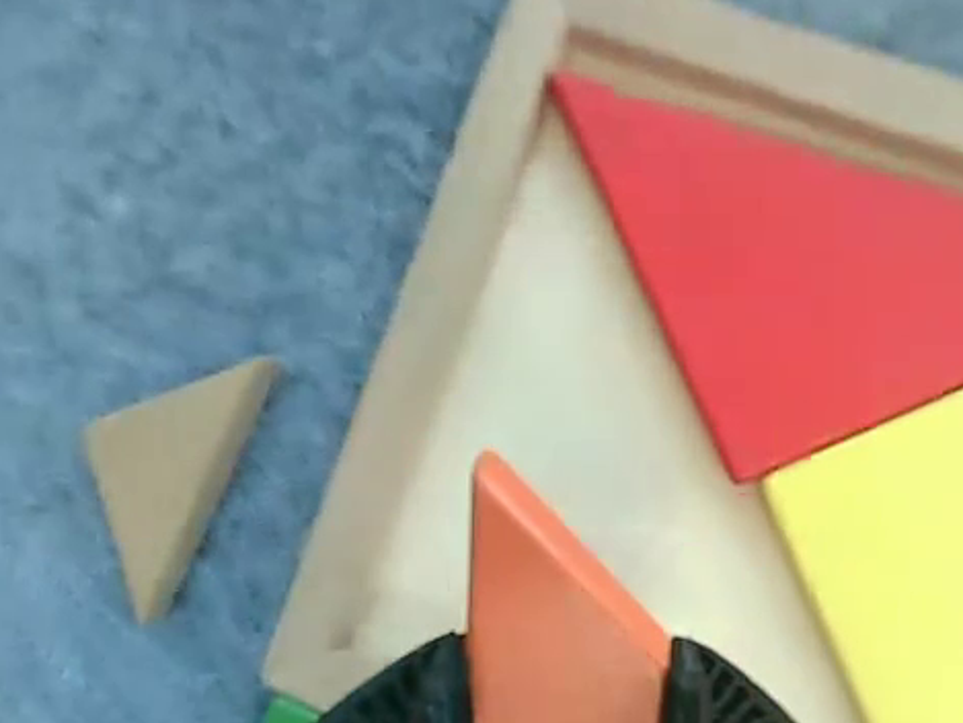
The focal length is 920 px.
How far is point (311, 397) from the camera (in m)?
0.155
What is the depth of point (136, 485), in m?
0.150
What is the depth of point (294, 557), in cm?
15.5
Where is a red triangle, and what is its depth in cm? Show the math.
Position in the image: (828, 292)
Edge pixels: (788, 462), (875, 171)
Span in pixels = sqrt((875 - 788)^2 + (462 - 171)^2) = 304 px
Real span: about 4.3 cm
Depth = focal length * real span / span in pixels = 920 * 4.3 / 304 = 13.0 cm
